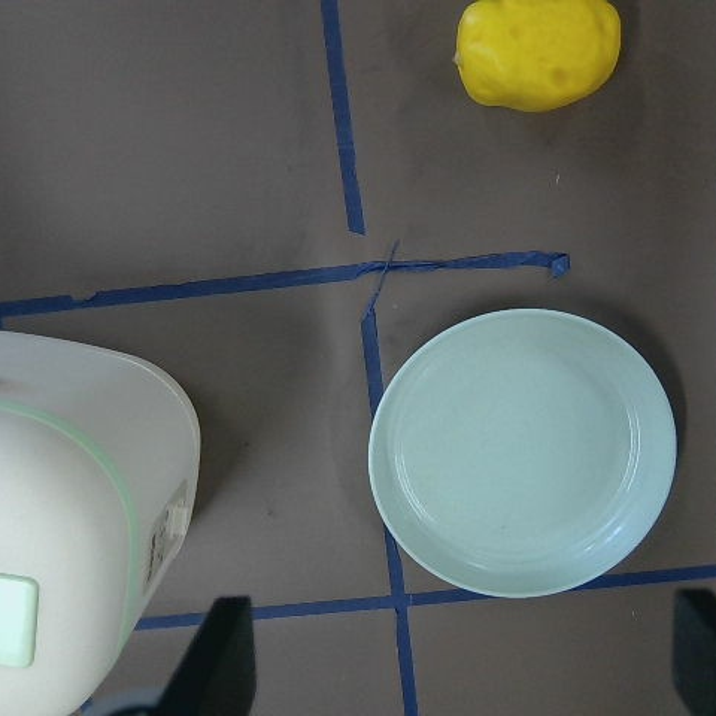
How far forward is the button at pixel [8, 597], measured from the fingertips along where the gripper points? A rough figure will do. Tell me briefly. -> 13 cm or so.
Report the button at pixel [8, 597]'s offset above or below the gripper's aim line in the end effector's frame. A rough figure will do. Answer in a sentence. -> Shift 6 cm down.
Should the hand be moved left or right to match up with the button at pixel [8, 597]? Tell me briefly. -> Left, as far as I can tell.
